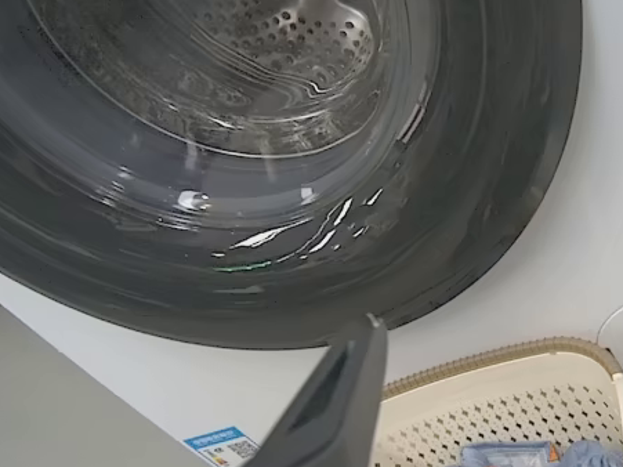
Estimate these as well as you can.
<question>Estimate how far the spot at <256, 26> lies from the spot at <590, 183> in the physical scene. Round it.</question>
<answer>About 25 cm, straight-line.</answer>
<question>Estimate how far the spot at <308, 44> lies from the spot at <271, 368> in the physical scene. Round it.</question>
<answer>About 28 cm, straight-line.</answer>
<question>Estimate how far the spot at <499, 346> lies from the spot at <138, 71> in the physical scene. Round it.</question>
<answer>About 34 cm, straight-line.</answer>
